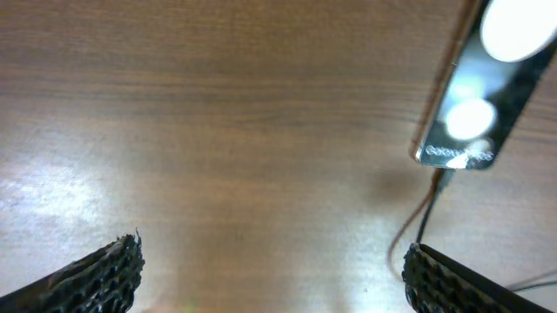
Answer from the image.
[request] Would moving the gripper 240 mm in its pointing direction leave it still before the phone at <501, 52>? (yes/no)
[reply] No
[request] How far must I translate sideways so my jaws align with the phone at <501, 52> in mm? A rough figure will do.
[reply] Right 159 mm
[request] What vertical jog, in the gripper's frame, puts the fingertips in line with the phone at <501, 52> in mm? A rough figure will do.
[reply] Up 52 mm
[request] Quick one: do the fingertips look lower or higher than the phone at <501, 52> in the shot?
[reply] Lower
